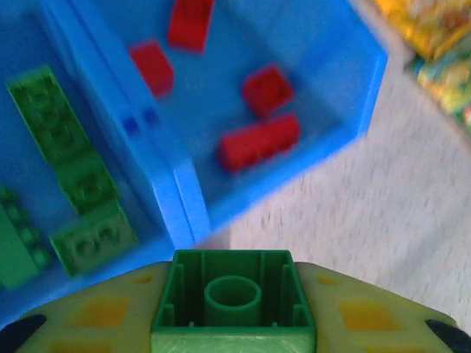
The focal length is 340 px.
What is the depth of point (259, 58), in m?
0.302
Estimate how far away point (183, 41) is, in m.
0.288
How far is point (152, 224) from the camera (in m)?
0.223
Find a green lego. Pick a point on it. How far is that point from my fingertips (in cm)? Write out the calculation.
Where the fingertips would meet: at (233, 282), depth ≈ 9.3 cm
Green lego: at (234, 297), depth ≈ 8.7 cm
Forward = object depth - fingertip depth = 8.7 - 9.3 = -0.6 cm
Right of the fingertips ≈ 0.0 cm
Down from the fingertips ≈ 0.2 cm
Total distance = sqrt(forward^2 + right^2 + down^2) = sqrt((-0.6)^2 + 0.0^2 + 0.2^2) = 0.6 cm
